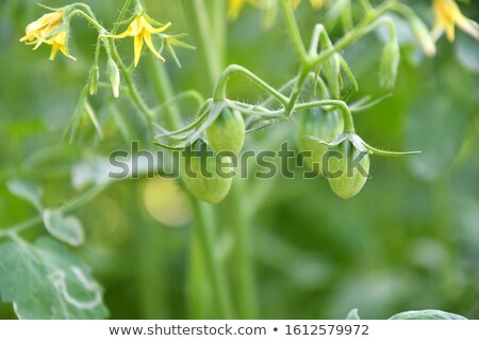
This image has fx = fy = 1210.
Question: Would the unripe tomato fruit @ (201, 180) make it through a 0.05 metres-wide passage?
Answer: yep

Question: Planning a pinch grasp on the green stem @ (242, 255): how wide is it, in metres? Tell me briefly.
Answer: Around 0.009 metres across.

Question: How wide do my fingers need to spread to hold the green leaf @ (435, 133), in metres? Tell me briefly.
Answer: Something like 0.031 metres.

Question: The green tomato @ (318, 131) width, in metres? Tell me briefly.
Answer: About 0.015 metres.

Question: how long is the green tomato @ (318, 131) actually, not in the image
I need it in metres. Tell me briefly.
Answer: It comes to about 0.024 metres.

